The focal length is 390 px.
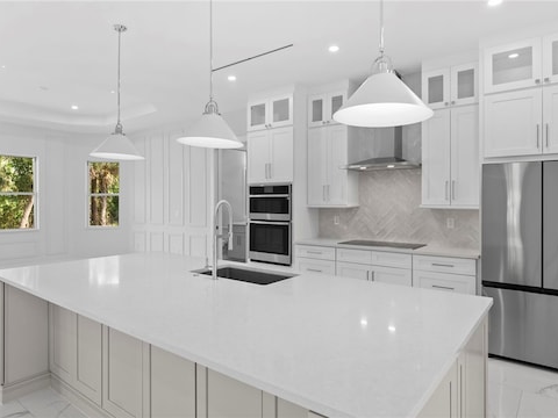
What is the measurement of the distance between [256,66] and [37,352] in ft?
10.3

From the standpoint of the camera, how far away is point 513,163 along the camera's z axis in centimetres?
316

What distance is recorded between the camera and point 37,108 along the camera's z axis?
6398 millimetres

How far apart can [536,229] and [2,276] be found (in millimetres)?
3754

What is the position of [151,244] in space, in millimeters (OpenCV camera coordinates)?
(-2386, 664, 7331)

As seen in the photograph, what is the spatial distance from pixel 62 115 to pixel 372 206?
5.56 metres

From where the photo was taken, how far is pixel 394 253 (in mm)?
3797

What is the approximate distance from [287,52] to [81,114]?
15.5ft

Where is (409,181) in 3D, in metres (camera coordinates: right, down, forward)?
(1.43, -0.30, 4.31)

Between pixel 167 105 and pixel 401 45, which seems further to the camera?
pixel 167 105

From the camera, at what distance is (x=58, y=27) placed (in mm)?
3141

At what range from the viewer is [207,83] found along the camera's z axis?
461 cm

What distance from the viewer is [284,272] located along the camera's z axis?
2.53m

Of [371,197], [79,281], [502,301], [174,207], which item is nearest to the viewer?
[79,281]

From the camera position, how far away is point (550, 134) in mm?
3094

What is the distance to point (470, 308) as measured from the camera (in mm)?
1739

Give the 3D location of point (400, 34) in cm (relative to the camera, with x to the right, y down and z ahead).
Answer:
(102, -147, 332)

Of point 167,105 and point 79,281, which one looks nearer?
point 79,281

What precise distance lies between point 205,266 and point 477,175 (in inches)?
101

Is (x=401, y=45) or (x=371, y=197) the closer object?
(x=401, y=45)

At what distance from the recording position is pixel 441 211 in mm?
4118

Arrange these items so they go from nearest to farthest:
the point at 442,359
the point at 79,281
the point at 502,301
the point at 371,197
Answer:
the point at 442,359 → the point at 79,281 → the point at 502,301 → the point at 371,197

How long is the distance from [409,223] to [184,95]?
3.25 m
